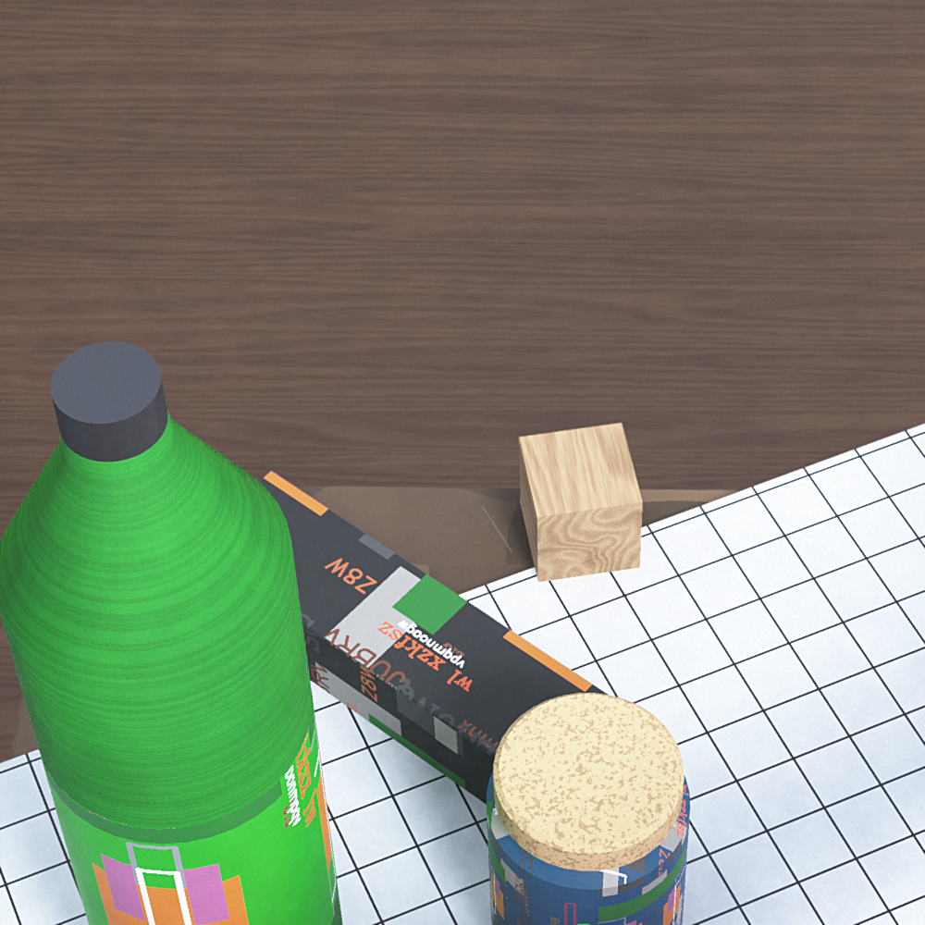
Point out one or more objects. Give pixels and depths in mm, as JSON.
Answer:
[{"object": "bottle", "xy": [166, 665], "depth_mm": 715}]

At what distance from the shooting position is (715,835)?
0.947 m

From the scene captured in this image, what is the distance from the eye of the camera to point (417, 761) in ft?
3.190

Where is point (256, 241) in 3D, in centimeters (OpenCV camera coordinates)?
(-19.4, -20.8, 238.1)

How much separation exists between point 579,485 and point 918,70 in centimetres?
160.6

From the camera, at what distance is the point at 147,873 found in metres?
0.796

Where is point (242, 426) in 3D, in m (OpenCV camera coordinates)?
(-0.194, -0.031, 2.232)

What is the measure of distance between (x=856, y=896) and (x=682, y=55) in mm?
1703

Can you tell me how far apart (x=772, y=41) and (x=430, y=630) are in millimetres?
1682

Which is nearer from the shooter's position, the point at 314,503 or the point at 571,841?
the point at 571,841

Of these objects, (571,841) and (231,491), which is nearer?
(231,491)

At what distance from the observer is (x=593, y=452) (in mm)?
1015

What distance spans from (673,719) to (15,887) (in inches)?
10.19

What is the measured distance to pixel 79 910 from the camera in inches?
36.80

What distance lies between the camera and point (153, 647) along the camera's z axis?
0.712 metres

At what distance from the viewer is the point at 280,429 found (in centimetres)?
222.8

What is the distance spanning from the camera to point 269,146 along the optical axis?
246.5 cm

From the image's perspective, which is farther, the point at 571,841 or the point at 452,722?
the point at 452,722
